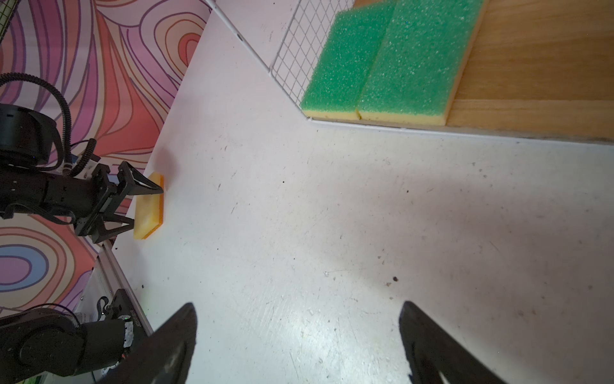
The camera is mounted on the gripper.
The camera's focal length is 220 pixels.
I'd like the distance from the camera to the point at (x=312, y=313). approx. 20.4 cm
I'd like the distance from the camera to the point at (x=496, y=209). approx. 15.1 cm
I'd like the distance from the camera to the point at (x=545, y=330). approx. 12.5 cm
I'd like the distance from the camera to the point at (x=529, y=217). approx. 14.1 cm
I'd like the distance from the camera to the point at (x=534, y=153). approx. 14.8 cm
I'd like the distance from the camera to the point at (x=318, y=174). approx. 24.4 cm
